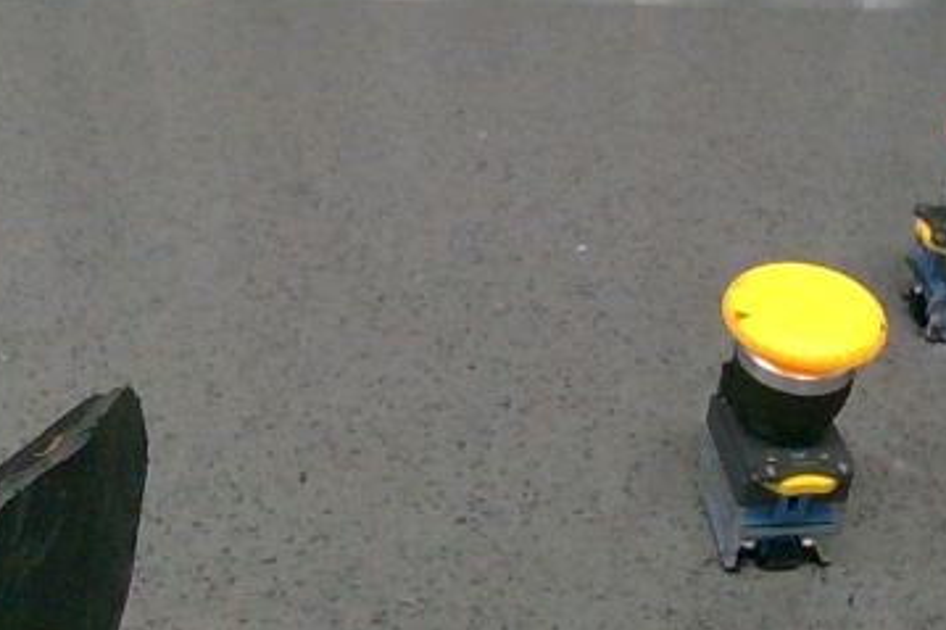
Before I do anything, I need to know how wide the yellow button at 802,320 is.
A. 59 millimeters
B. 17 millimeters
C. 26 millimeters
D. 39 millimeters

D. 39 millimeters

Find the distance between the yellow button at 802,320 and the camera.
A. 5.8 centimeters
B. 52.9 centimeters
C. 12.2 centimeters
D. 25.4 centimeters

D. 25.4 centimeters

